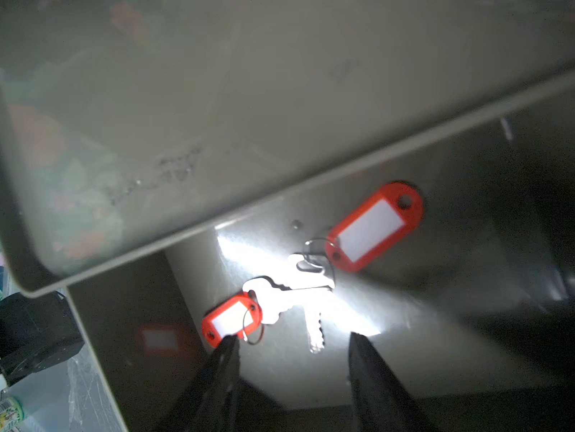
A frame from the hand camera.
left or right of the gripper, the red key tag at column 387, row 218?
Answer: right
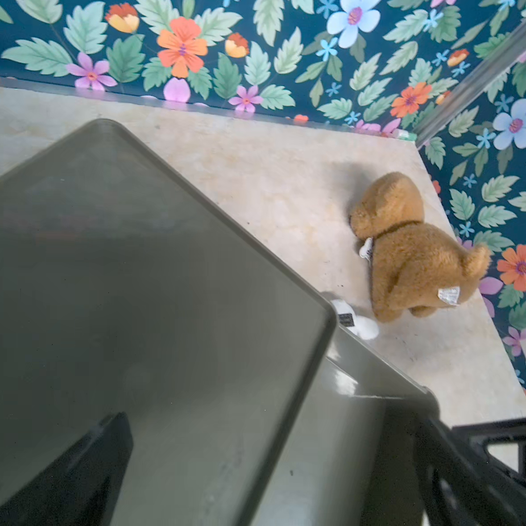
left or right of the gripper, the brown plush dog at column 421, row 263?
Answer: right
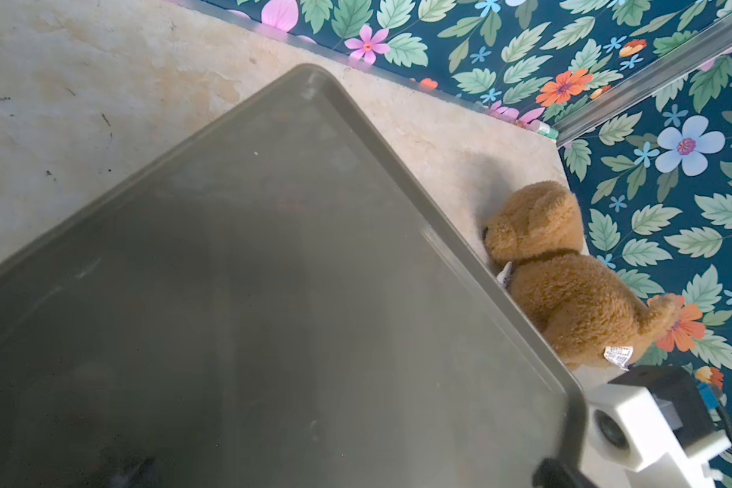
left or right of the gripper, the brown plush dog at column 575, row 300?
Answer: right
